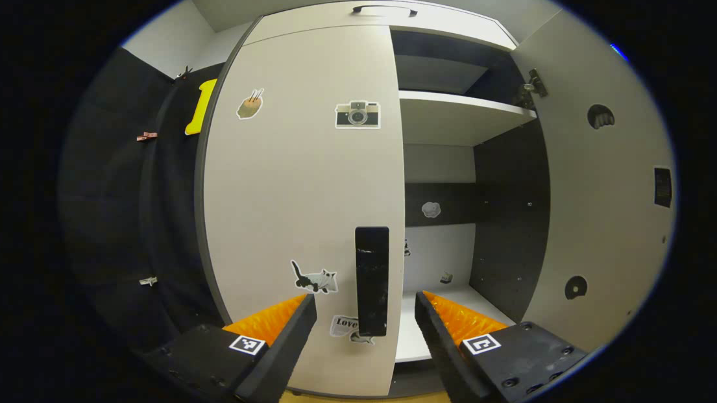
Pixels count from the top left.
Query: Compute the depth of the spot at x=531, y=130 in camera coordinates.
A: 42.9 centimeters
B: 25.0 centimeters
C: 73.5 centimeters
Result: B: 25.0 centimeters
Query: Need the closer of the spot at x=396, y=45 and the spot at x=480, y=273 to the camera.
A: the spot at x=396, y=45
B: the spot at x=480, y=273
Result: A: the spot at x=396, y=45
Query: Compute the norm of the vector from the spot at x=531, y=130 to the spot at x=480, y=273.
A: 42.6 centimeters
B: 74.8 centimeters
C: 131.2 centimeters
Result: A: 42.6 centimeters
Query: How far away from the viewer does the spot at x=479, y=124 sit?
A: 8.2 centimeters
B: 65.5 centimeters
C: 16.4 centimeters
D: 32.8 centimeters
Result: D: 32.8 centimeters
Query: Estimate how far from the lens the spot at x=510, y=123 is.
A: 60.7 centimeters
B: 13.6 centimeters
C: 28.7 centimeters
Result: C: 28.7 centimeters
Query: is the spot at x=527, y=176 closer than 20 centimeters to the camera
A: No
B: Yes
Result: A: No
